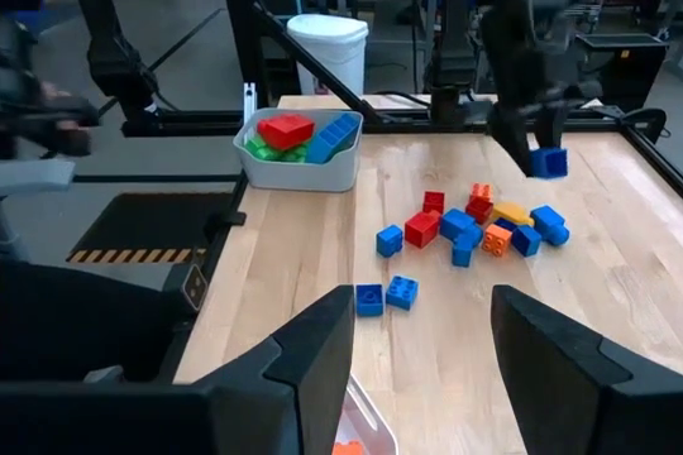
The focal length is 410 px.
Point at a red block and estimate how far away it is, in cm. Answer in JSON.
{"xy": [285, 130], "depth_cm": 65.2}
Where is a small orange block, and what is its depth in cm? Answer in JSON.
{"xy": [498, 235], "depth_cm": 55.6}
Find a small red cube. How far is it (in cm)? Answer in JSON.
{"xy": [434, 197], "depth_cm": 62.4}
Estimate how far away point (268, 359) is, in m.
0.067
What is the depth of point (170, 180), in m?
2.154
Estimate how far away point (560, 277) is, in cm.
53.3
